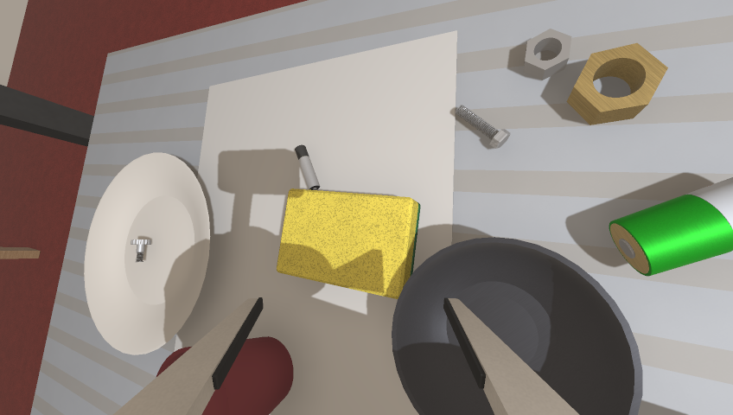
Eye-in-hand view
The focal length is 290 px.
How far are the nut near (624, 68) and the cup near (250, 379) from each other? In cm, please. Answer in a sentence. The estimated distance from the cup near (250, 379) to the nut near (624, 68) is 31.7 cm.
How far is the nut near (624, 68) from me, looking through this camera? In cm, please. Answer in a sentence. The nut near (624, 68) is at a depth of 18.1 cm.
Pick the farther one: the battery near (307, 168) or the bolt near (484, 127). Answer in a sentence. Seen from the camera, of the battery near (307, 168) and the bolt near (484, 127) the further one is the battery.
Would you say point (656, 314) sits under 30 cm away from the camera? yes
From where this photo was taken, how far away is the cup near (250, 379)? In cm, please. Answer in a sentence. Seen from the camera, the cup near (250, 379) lies at a depth of 20.3 cm.
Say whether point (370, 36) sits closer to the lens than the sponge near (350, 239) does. no
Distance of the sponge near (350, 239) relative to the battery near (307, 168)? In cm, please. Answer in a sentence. The distance of the battery near (307, 168) from the sponge near (350, 239) is about 8.6 cm.
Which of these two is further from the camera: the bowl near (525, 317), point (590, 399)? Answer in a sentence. Comparing the bowl near (525, 317) with point (590, 399), the object at greater depth is the bowl near (525, 317).
